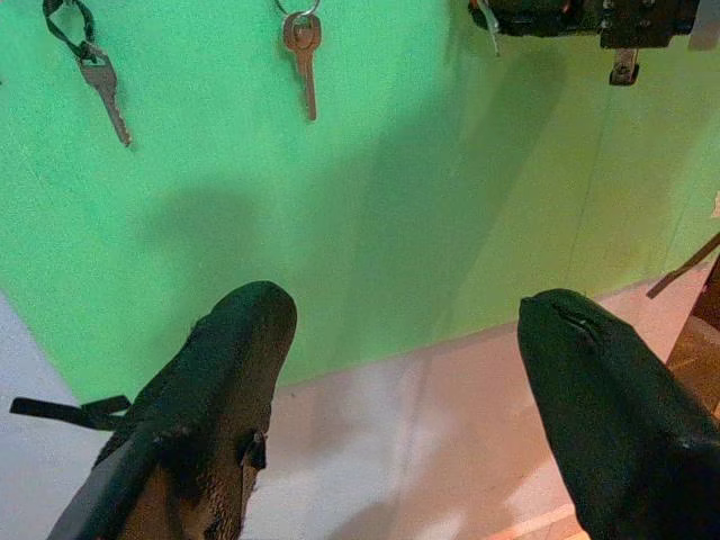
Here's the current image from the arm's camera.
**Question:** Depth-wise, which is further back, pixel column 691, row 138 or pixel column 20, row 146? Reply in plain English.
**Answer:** Out of pixel column 691, row 138 and pixel column 20, row 146, the one further from the camera is pixel column 691, row 138.

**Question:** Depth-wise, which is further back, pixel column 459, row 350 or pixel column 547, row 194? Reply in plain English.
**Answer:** Comparing pixel column 547, row 194 and pixel column 459, row 350, the more distant object is pixel column 459, row 350.

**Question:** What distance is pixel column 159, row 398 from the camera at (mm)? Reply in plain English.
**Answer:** Pixel column 159, row 398 lies at roughly 64 mm from the camera.

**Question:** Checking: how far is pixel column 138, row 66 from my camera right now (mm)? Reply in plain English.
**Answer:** Along the camera's viewing axis, pixel column 138, row 66 is 204 mm out.

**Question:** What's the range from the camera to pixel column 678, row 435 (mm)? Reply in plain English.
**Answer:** Seen from the camera, pixel column 678, row 435 lies at a depth of 58 mm.

